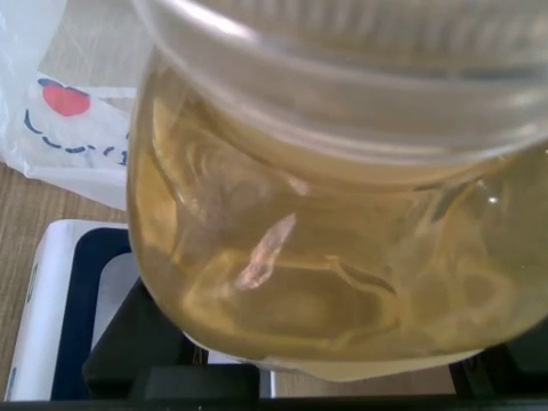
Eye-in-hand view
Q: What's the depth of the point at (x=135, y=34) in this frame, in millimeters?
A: Close to 293 millimeters.
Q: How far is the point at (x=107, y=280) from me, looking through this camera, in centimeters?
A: The point at (x=107, y=280) sits about 16.5 centimeters away.
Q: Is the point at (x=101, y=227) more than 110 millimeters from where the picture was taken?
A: yep
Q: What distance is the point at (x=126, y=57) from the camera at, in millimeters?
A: Close to 283 millimeters.
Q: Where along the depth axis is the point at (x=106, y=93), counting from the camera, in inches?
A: 10.4 inches or so.
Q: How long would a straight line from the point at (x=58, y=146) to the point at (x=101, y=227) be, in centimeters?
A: Estimated: 3.9 centimeters.
